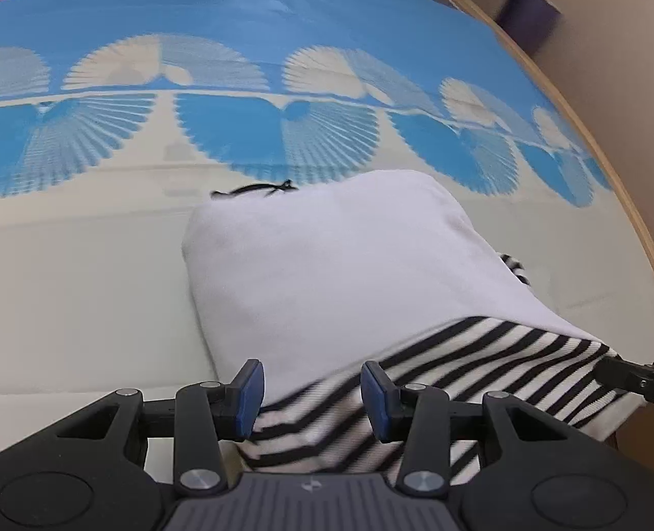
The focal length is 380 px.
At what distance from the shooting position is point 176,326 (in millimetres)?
254

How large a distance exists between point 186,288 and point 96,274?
0.073 meters

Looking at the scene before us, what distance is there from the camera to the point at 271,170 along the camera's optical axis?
367 millimetres

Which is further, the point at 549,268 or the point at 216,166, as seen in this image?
the point at 549,268

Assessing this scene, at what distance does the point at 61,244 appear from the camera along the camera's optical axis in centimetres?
25.0

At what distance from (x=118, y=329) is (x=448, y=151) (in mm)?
462

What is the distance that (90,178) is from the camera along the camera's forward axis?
28.9cm

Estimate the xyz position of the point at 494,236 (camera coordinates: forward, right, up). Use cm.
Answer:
(44.3, 21.0, 3.8)

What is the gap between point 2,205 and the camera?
241mm

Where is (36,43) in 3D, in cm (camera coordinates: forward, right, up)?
(34.4, -40.6, 32.0)

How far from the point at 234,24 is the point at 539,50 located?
4.166ft

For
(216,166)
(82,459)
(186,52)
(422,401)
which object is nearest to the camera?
(82,459)

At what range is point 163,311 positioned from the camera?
10.02 inches

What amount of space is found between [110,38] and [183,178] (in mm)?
304

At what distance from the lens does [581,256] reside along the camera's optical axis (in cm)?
51.4

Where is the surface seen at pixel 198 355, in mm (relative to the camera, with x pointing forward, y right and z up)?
(252, -91, -64)

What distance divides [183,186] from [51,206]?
0.125 m

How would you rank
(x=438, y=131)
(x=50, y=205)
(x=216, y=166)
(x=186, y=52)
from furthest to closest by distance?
(x=438, y=131)
(x=186, y=52)
(x=216, y=166)
(x=50, y=205)

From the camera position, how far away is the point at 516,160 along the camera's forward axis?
1.880 ft

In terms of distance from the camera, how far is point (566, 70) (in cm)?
106.6

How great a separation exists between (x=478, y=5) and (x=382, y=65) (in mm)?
1047

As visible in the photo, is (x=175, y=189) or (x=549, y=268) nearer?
(x=175, y=189)

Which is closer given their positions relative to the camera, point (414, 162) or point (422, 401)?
point (422, 401)
